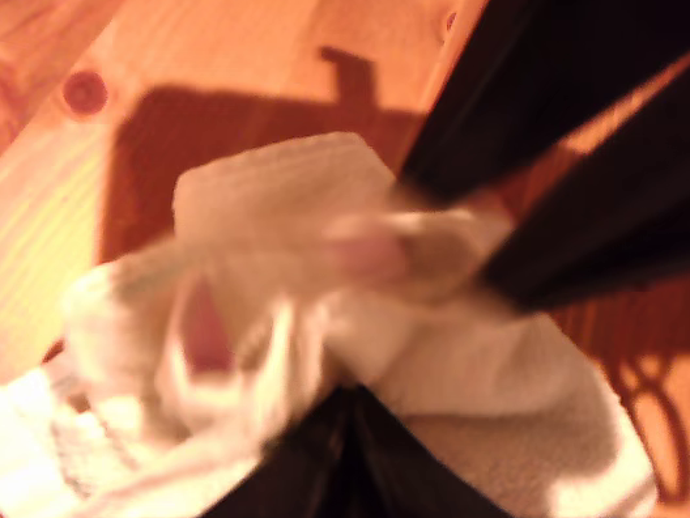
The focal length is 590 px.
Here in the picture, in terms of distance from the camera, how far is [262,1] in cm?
19.8

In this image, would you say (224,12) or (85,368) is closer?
(85,368)

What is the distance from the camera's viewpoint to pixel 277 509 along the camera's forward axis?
0.080m

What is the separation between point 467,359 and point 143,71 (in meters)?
0.121

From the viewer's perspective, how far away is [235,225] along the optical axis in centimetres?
15.0

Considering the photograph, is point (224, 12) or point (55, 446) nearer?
point (55, 446)

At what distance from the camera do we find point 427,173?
0.092 metres

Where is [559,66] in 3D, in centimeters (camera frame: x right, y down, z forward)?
(3.1, -2.8, 8.7)

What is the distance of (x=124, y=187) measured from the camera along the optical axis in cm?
15.8

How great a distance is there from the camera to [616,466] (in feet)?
0.450

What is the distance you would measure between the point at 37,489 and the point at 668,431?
0.192 m

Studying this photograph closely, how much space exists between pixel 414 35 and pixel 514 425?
14.4 centimetres

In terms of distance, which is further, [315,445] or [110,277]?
[110,277]

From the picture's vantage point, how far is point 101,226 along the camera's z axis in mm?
152

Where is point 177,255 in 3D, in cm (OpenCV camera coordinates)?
(-4.1, -0.1, 14.5)

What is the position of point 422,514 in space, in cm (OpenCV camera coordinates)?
(1.0, 3.4, 7.8)

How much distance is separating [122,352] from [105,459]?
0.025 metres

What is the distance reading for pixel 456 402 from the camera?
14.2cm

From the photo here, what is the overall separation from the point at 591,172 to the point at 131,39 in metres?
0.148

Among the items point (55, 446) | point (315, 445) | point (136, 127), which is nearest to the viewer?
point (315, 445)

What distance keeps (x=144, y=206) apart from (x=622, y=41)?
11.8cm

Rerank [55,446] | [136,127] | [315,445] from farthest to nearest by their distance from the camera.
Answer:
[136,127], [55,446], [315,445]

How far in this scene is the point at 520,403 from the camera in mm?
143
